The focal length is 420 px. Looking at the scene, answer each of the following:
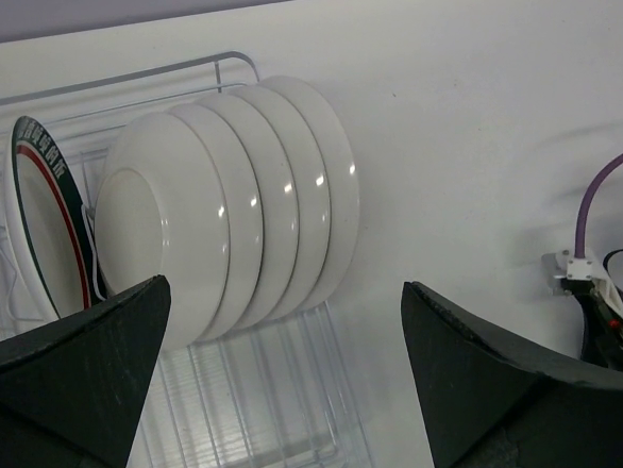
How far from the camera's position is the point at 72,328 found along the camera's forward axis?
0.09 metres

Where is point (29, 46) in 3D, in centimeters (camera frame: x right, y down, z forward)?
(-31.5, -20.9, 45.3)

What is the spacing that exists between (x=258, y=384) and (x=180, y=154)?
0.25m

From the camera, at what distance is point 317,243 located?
29.9 centimetres

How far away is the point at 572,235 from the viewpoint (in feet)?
1.67

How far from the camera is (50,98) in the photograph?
1.463 feet

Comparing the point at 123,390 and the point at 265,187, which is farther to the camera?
the point at 265,187

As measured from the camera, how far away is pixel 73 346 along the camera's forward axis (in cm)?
8.7

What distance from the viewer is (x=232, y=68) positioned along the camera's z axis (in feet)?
1.59

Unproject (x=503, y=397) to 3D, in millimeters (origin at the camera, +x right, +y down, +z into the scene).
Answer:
(35, 30, 76)

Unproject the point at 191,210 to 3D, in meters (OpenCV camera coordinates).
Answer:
(-0.085, -0.017, 0.295)

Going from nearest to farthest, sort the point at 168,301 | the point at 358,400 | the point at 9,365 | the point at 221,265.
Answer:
the point at 9,365, the point at 168,301, the point at 221,265, the point at 358,400

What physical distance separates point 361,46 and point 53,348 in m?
0.51

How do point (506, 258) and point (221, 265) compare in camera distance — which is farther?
point (506, 258)

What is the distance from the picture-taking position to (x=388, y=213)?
48.0 cm

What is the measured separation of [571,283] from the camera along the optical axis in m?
0.37

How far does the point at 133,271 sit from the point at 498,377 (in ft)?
1.00

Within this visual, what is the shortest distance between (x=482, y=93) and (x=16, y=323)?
23.07 inches

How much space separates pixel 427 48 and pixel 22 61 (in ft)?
1.55

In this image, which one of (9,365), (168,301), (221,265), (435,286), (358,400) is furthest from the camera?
(435,286)

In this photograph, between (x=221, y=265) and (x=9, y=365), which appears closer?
(x=9, y=365)

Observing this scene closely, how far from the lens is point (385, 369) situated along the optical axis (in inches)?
17.64

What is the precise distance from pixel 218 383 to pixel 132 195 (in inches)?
8.41
